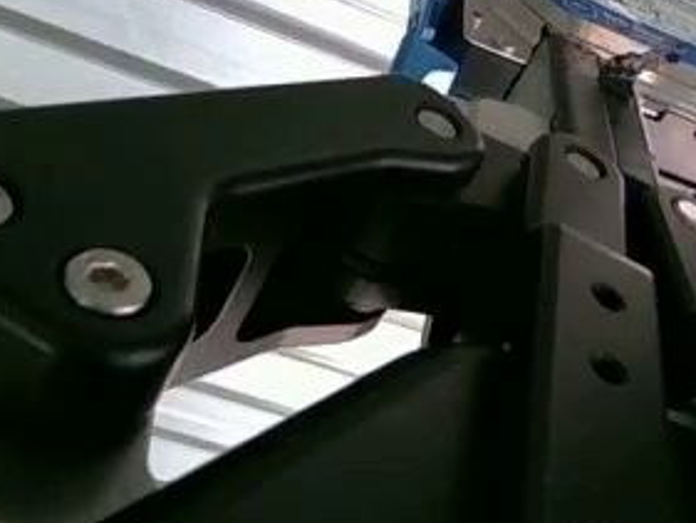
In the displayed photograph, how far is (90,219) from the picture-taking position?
0.082 m

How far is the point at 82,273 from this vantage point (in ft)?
0.253

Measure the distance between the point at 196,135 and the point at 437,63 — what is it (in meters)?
0.103

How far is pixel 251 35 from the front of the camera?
368mm

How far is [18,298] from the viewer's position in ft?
0.240

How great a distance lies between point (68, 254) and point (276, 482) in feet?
0.077

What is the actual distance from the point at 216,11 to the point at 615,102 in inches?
9.70

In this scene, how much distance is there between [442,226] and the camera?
0.361 ft

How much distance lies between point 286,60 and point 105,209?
299 mm

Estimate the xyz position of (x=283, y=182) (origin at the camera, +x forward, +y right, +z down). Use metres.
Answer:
(0.096, -0.006, -0.008)

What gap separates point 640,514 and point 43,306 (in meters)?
0.045

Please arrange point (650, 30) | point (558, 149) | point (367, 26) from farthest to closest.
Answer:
point (367, 26) → point (650, 30) → point (558, 149)

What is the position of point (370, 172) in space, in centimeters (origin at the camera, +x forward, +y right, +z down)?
(10.2, 0.2, -0.9)

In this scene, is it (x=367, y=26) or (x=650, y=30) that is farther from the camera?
(x=367, y=26)

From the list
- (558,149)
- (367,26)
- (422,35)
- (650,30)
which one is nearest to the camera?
(558,149)

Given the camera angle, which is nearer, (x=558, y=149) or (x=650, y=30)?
(x=558, y=149)

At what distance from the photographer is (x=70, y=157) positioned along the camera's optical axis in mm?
87

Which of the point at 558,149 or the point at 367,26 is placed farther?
the point at 367,26

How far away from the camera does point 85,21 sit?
1.219 ft

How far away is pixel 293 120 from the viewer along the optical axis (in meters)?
0.103

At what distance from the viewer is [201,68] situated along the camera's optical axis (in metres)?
0.379

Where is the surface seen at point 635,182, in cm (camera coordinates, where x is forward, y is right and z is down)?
(12.5, 3.8, -1.0)

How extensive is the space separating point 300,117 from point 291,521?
0.155 feet
